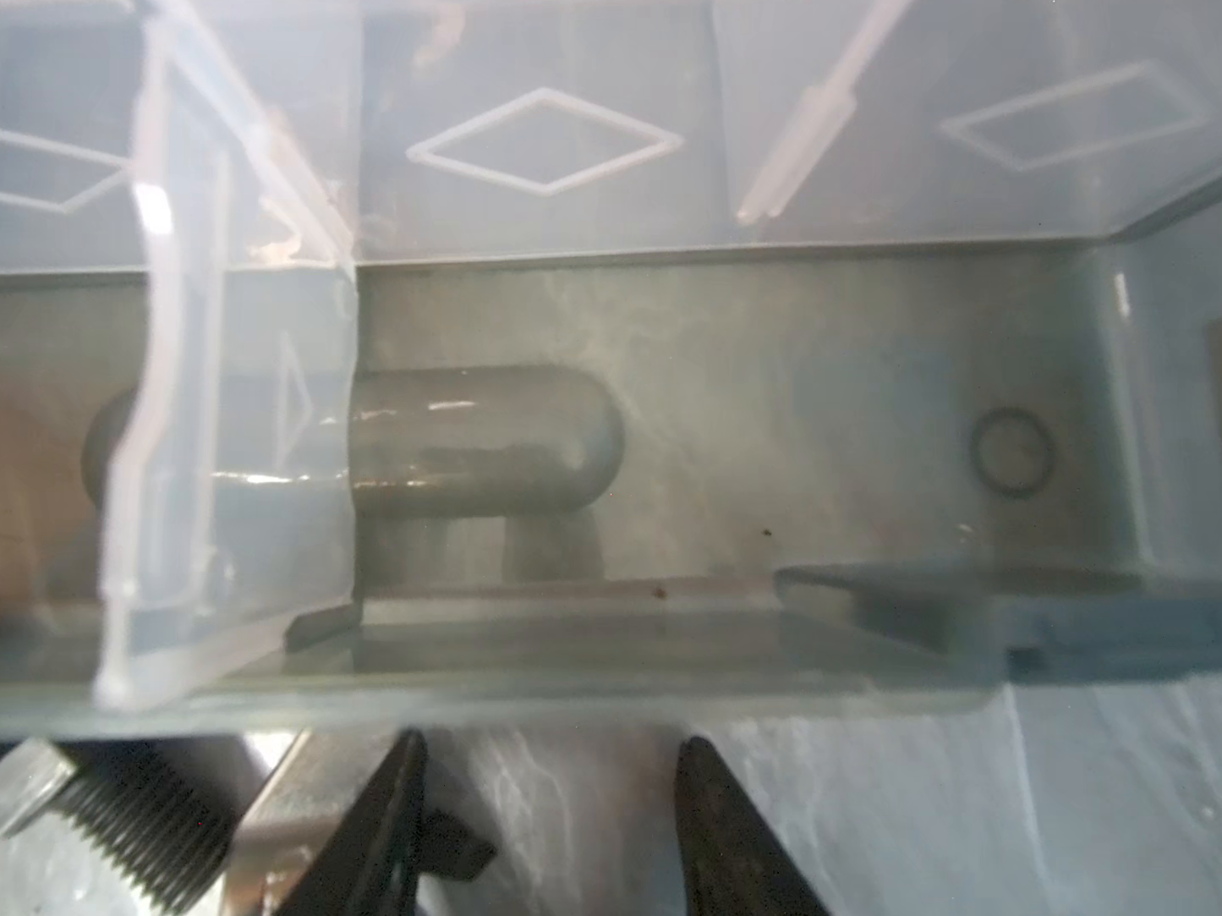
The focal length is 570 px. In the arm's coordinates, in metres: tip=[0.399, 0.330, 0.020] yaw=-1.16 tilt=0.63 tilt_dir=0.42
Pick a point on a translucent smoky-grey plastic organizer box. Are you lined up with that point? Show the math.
Translucent smoky-grey plastic organizer box: pixel (899, 216)
Going straight down, the gripper lands at: (545, 756)
Offset right in the picture ≈ 0.063 m
Offset up in the picture ≈ 0.086 m
Picture right, in the arm's axes = (cos(yaw), sin(yaw)) = (cos(-1.16), sin(-1.16)) = (0.399, -0.917)
Picture up, in the arm's axes = (-sin(yaw), cos(yaw)) = (0.917, 0.399)
Move = offset right × picture right + offset up × picture up = 0.063 × (0.399, -0.917) + 0.086 × (0.917, 0.399) = (0.104, -0.023) m
Target = tip + move = (0.399, 0.330) + (0.104, -0.023) = (0.503, 0.307) m
Length of the move = √(0.104² + (-0.023)²) = 0.107 m
Lined up (within 0.02 m)? 0.107 ≥ 0.02, so no
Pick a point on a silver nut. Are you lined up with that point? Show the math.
Silver nut: pixel (19, 787)
Going straight down, the gripper lands at: (545, 756)
Offset right in the picture ≈ -0.072 m
Offset up in the picture ≈ 0.004 m
Picture right, in the arm's axes = (cos(yaw), sin(yaw)) = (cos(-1.16), sin(-1.16)) = (0.399, -0.917)
Picture up, in the arm's axes = (-sin(yaw), cos(yaw)) = (0.917, 0.399)
Move = offset right × picture right + offset up × picture up = -0.072 × (0.399, -0.917) + 0.004 × (0.917, 0.399) = (-0.025, 0.068) m
Target = tip + move = (0.399, 0.330) + (-0.025, 0.068) = (0.374, 0.398) m
Length of the move = √((-0.025)² + 0.068²) = 0.072 m
Lined up (within 0.02 m)? 0.072 ≥ 0.02, so no
